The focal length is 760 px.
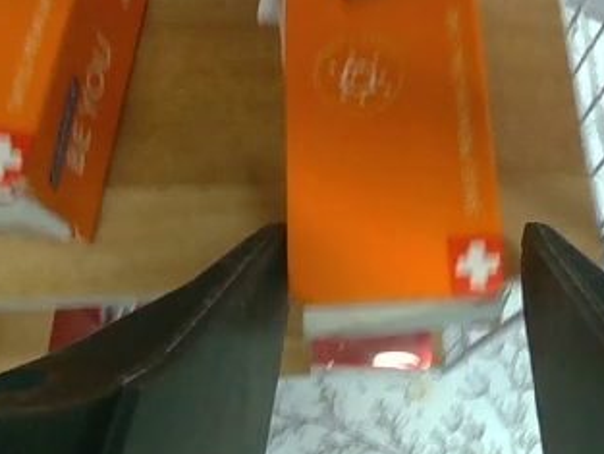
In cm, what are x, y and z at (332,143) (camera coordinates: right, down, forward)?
(0.5, -1.4, 13.2)

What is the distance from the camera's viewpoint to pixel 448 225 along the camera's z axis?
126 mm

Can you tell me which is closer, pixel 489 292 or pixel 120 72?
pixel 489 292

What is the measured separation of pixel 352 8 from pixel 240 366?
69mm

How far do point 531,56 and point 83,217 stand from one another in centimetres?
10.3

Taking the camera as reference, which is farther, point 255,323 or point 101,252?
point 101,252

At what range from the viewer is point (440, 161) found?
0.129 meters

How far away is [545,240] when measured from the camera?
0.127m

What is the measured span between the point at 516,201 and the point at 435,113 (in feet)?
0.126

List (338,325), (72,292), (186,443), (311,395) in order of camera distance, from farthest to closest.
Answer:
(311,395)
(72,292)
(338,325)
(186,443)

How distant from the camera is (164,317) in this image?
100mm

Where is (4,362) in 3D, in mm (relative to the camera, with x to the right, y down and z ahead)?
(-142, 64, 398)

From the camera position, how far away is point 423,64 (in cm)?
13.5

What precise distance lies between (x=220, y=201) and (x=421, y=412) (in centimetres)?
26.5

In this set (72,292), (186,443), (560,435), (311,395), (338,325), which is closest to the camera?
(186,443)

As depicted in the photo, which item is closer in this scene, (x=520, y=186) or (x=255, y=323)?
(x=255, y=323)

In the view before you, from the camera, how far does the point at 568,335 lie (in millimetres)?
101

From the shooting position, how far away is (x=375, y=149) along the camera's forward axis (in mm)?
131

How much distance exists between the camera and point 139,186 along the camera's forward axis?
16.5 centimetres

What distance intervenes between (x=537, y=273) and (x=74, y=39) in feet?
0.308

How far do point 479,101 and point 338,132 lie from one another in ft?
0.085

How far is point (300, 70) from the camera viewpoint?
0.444ft

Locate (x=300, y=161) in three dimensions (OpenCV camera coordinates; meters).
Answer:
(0.000, -0.011, 0.132)
